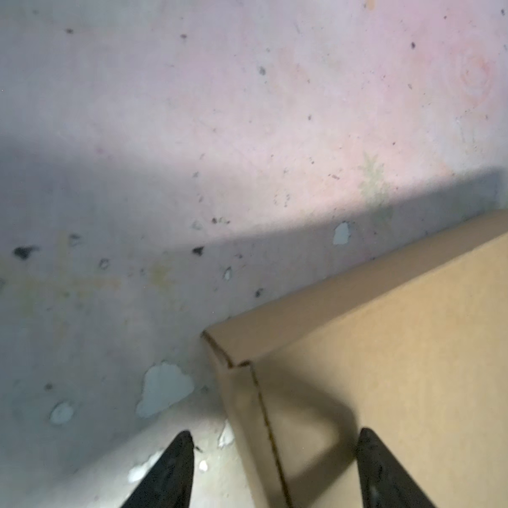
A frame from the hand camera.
**Sideways distance, fingertips to the box at 425,348?**
right by 2.3 inches

**Report the distance the box at 425,348 lies ahead of the fingertips along the gripper's heading.**
0.9 inches

